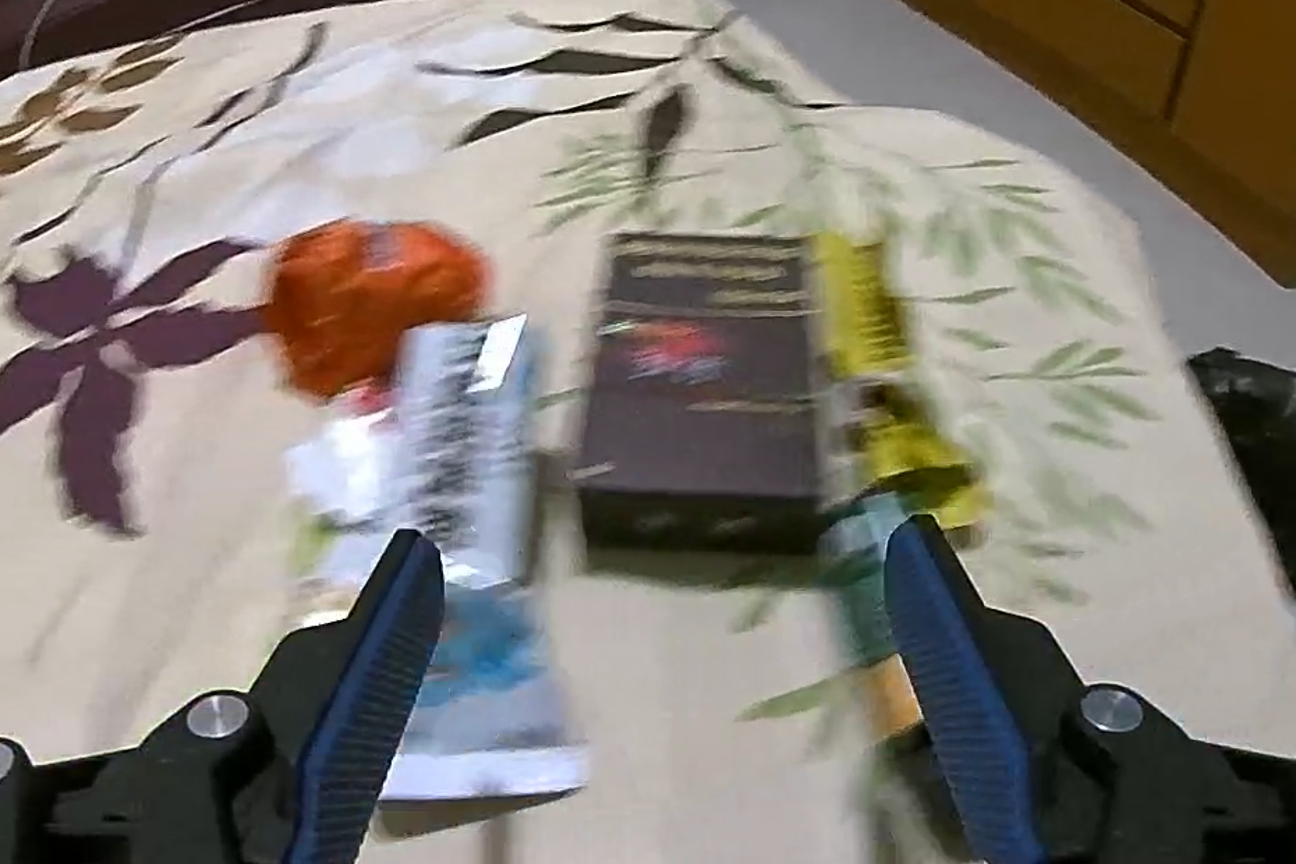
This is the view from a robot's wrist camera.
I'm wondering whether the dark box is less wide than 0.02m.
Answer:
nope
What depth would a depth sensor at the camera report for the dark box?
Answer:
0.177m
